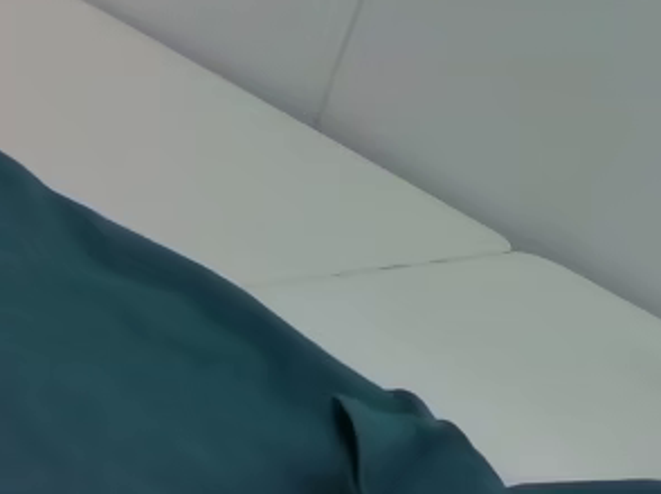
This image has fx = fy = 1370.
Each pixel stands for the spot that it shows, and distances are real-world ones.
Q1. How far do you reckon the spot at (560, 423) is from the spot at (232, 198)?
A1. 23.9 cm.

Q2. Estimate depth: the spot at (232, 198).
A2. 76.9 cm.

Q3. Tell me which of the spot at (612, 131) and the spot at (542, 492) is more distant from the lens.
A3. The spot at (612, 131).

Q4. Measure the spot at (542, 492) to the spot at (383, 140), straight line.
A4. 49.2 cm.

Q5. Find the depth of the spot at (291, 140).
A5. 93.7 cm.

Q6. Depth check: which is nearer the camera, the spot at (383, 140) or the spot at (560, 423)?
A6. The spot at (560, 423).

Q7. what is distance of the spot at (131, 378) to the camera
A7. 51.1 cm.

